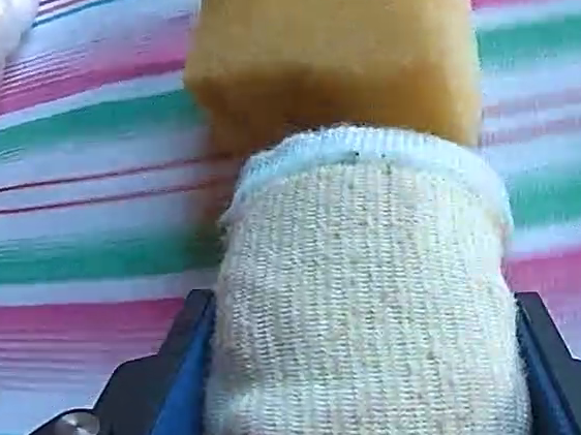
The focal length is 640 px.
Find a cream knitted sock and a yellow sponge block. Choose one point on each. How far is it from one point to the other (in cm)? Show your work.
Cream knitted sock: at (368, 391), depth ~ 8.7 cm
Yellow sponge block: at (328, 13), depth ~ 13.4 cm
Offset across the image ~ 6.3 cm
Depth offset = 13.4 - 8.7 = 4.7 cm
Distance = sqrt(offset across the image**2 + depth offset**2) = sqrt(6.3**2 + 4.7**2) = 7.9 cm
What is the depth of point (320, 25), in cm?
13.3
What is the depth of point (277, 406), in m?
0.087
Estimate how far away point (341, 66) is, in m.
0.127
